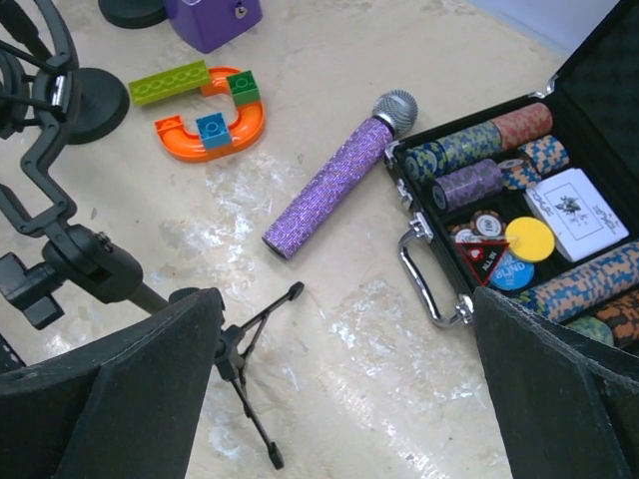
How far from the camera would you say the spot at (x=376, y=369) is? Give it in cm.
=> 41.2 cm
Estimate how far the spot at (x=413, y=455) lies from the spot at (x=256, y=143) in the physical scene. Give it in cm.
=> 37.8 cm
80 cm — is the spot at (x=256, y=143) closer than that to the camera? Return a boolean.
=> true
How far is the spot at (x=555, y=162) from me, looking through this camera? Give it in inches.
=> 17.8 in
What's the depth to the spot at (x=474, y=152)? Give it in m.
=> 0.460 m
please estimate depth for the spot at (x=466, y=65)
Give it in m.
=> 0.564 m
